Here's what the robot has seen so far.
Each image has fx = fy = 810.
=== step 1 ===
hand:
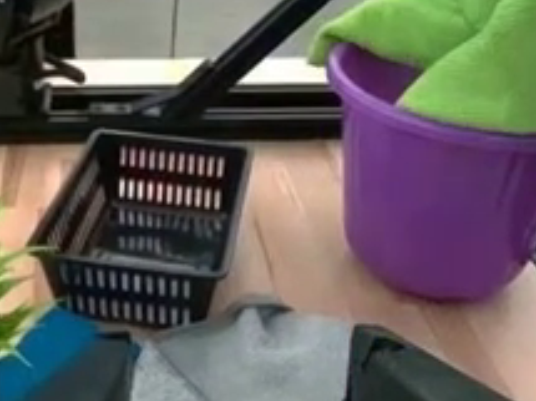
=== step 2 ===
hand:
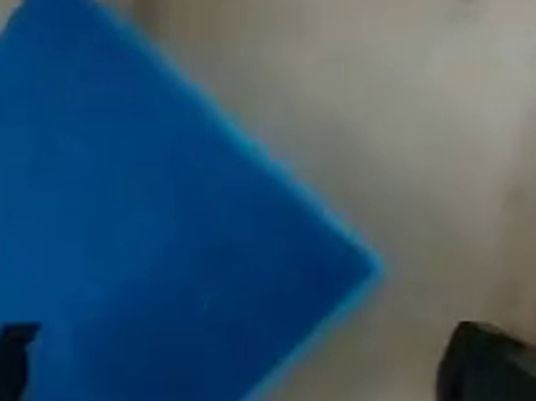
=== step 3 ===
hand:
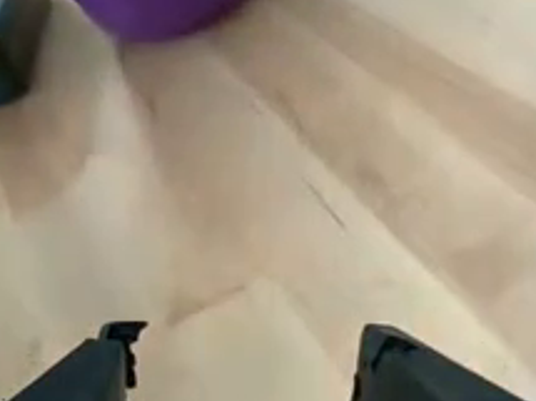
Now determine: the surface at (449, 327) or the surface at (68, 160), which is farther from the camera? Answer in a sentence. For the surface at (449, 327) versus the surface at (68, 160), the deeper object is the surface at (68, 160).
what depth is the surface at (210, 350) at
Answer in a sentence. From where the picture was taken, the surface at (210, 350) is about 292 mm away.
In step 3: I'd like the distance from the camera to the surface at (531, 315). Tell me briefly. The camera depth at the surface at (531, 315) is 261 mm.
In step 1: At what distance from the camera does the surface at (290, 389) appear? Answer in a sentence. Looking through the camera, the surface at (290, 389) is about 412 mm away.
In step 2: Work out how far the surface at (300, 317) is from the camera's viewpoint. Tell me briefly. The camera depth at the surface at (300, 317) is 101 mm.
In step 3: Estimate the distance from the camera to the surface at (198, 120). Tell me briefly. The surface at (198, 120) sits 394 mm from the camera.
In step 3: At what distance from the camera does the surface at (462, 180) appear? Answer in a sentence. The distance between the lens and the surface at (462, 180) is 309 mm.
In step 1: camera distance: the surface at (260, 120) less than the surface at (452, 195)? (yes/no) no
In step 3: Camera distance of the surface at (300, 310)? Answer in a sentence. Seen from the camera, the surface at (300, 310) lies at a depth of 292 mm.
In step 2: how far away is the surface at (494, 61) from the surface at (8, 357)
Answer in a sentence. The segment joining the surface at (8, 357) and the surface at (494, 61) has a length of 71 mm.
